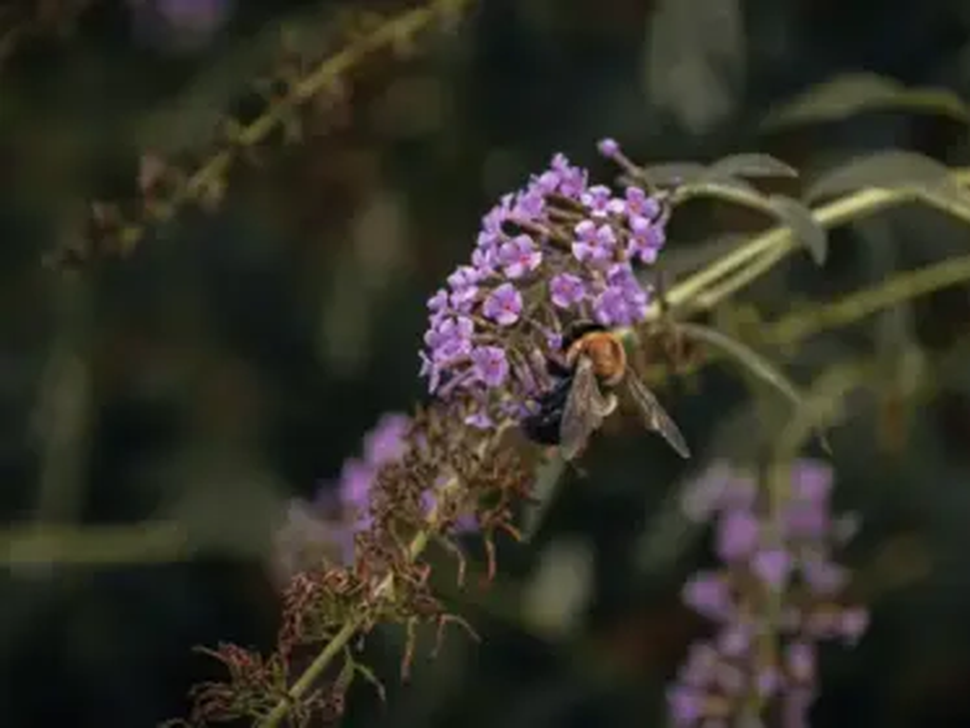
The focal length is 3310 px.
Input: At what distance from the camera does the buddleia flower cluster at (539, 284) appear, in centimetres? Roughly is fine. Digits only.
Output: 62
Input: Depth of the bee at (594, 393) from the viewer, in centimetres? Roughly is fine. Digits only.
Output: 62
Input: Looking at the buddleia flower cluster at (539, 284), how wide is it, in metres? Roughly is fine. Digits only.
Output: 0.03
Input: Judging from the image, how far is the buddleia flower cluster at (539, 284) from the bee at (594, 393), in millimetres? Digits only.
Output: 23
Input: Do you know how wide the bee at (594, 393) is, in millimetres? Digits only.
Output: 25
